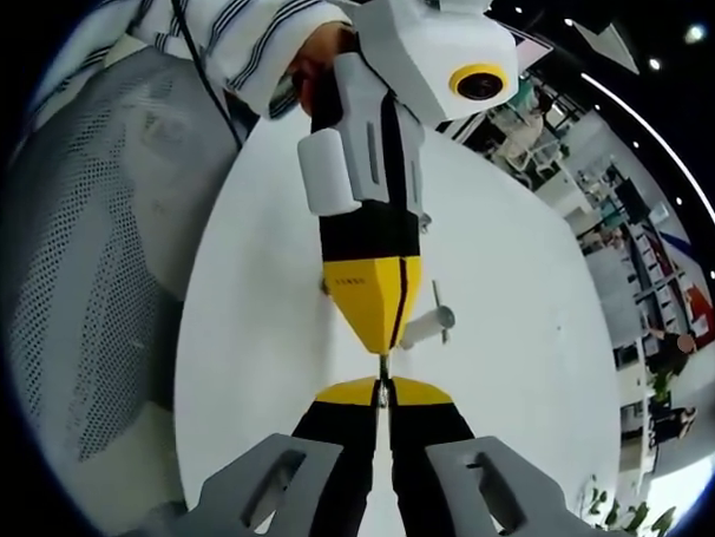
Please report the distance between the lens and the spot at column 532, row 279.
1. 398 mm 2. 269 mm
1

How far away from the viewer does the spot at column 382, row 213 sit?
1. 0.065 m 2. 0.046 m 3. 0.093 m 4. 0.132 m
3

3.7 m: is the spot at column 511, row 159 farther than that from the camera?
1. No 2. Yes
1

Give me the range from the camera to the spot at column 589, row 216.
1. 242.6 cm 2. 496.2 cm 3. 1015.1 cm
1

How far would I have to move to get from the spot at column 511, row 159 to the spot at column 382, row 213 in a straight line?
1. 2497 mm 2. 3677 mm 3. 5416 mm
1

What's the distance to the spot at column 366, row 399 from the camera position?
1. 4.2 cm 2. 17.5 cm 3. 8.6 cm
3

